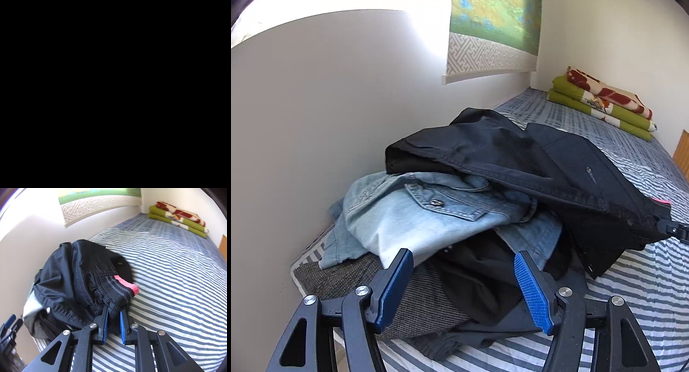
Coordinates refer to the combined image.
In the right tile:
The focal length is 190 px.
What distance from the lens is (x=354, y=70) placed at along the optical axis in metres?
0.299

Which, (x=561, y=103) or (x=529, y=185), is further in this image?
(x=561, y=103)

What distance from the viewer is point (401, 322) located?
0.620 ft

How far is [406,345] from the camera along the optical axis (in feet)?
0.642

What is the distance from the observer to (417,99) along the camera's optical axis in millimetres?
490

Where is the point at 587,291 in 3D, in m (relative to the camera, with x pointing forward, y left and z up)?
(0.257, -0.229, -0.183)

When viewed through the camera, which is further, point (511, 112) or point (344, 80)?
point (511, 112)

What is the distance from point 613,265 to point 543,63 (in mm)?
1641

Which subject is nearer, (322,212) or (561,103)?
(322,212)

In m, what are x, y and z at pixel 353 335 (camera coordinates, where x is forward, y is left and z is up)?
(0.042, 0.034, -0.046)

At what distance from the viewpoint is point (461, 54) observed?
0.531 m

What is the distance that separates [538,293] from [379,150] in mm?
461

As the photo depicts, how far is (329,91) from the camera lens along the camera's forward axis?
0.272 meters

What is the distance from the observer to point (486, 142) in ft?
0.844

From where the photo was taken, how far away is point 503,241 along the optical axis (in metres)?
0.219

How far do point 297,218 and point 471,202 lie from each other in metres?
0.351

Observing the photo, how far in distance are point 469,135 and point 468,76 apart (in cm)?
46.1

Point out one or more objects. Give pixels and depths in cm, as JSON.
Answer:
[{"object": "jeans", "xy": [415, 219], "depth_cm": 20.9}]
